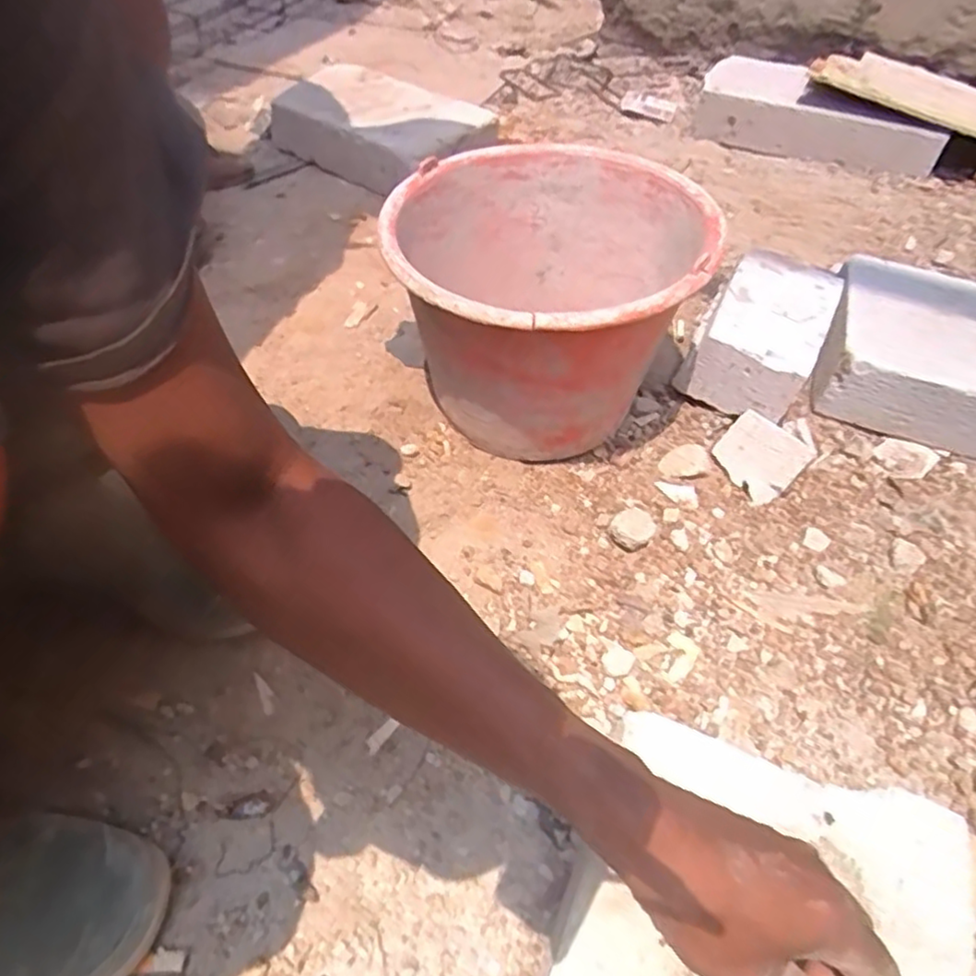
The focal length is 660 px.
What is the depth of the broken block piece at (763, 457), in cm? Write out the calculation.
Edge pixels: (730, 426), (791, 483)
True span ≈ 8.1 cm
Span in the image = √((791 - 730)² + (483 - 426)²) = 83 px
Distance from the camera = focal length · true span / span in the image = 660 · 8.1 / 83 = 64.4 cm
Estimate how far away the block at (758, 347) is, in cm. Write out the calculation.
Edge pixels: (793, 261), (724, 413)
True span ≈ 17.7 cm
Span in the image = √((793 - 724)² + (413 - 261)²) = 167 px
Distance from the camera = focal length · true span / span in the image = 660 · 17.7 / 167 = 70.0 cm
